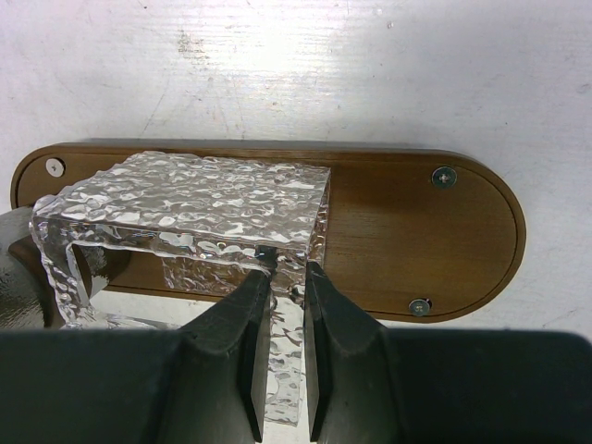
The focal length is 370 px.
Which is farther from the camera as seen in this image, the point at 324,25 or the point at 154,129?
the point at 154,129

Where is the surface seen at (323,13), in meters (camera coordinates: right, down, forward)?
(0.015, -0.105, 0.183)

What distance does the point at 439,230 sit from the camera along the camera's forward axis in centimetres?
18.9

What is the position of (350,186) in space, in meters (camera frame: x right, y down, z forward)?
(0.029, -0.018, 0.189)

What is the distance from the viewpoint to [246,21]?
191 millimetres

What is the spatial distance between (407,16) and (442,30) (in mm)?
19

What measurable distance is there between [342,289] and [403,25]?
0.14 meters

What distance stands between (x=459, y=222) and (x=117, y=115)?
210 mm

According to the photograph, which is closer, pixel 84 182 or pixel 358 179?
pixel 84 182

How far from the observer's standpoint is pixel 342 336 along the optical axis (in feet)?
0.23

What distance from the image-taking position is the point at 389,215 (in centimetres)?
19.1

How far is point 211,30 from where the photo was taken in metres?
0.20

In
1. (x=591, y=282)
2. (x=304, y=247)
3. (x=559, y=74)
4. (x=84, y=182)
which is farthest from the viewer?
(x=591, y=282)

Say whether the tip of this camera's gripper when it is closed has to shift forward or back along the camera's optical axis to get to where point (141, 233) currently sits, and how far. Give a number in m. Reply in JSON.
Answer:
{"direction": "back", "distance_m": 0.023}

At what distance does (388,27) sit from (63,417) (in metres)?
0.20

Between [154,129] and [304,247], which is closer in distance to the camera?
[304,247]

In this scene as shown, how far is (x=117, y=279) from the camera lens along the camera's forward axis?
241 mm

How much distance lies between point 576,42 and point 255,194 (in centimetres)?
16.5

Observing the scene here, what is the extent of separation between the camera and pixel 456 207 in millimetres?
182

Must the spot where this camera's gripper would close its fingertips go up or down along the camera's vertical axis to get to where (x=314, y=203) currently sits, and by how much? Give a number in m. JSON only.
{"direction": "up", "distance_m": 0.026}

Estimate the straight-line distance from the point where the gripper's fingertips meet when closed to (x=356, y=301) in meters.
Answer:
0.08

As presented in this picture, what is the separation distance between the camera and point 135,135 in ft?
0.75

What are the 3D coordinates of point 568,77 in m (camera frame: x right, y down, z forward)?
(0.133, -0.069, 0.174)

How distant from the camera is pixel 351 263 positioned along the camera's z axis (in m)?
0.21

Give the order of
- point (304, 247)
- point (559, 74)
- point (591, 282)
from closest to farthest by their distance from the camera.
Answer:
point (304, 247)
point (559, 74)
point (591, 282)

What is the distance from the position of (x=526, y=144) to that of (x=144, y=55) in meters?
0.22

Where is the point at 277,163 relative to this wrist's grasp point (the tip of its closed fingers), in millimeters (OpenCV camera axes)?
(-6, -49, 42)
